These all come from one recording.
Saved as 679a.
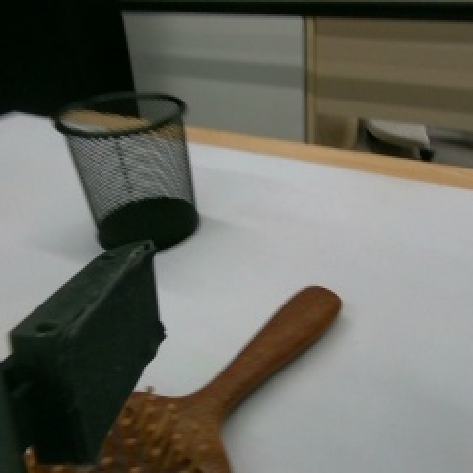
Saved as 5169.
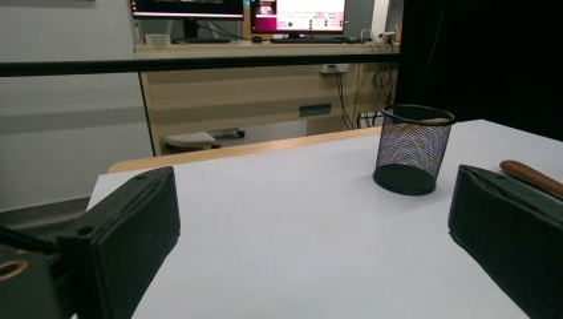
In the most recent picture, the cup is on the right.
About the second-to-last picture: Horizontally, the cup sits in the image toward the left.
